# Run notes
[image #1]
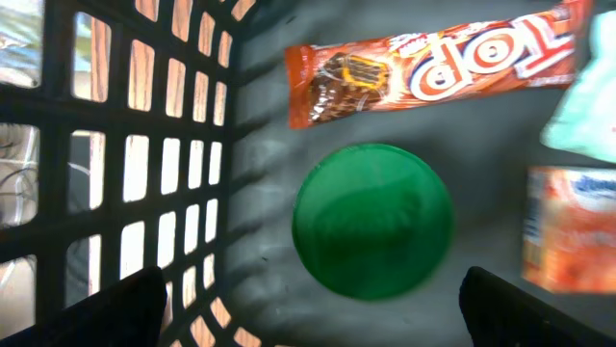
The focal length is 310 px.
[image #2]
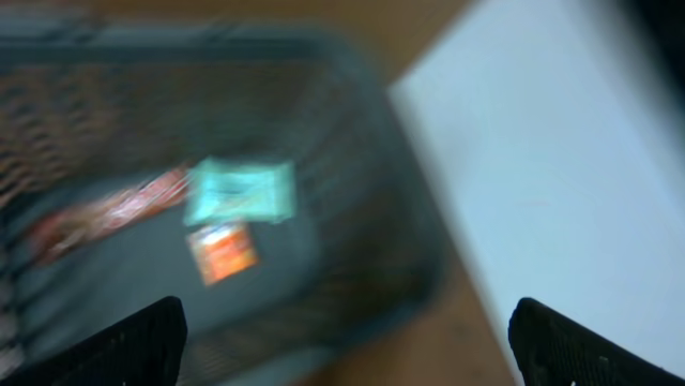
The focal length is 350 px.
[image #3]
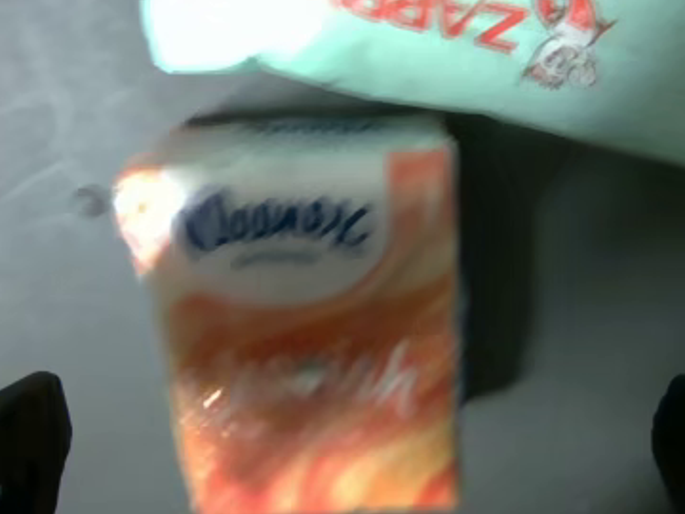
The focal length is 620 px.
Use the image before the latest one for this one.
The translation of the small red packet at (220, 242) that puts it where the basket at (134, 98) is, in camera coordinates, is 1.8 cm left, 15.5 cm up and 16.9 cm back.
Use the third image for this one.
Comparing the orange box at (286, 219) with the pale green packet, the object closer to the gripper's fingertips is the orange box.
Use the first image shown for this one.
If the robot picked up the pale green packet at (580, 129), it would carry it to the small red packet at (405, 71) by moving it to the left in the frame.
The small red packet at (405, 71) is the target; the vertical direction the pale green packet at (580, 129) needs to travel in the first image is up.
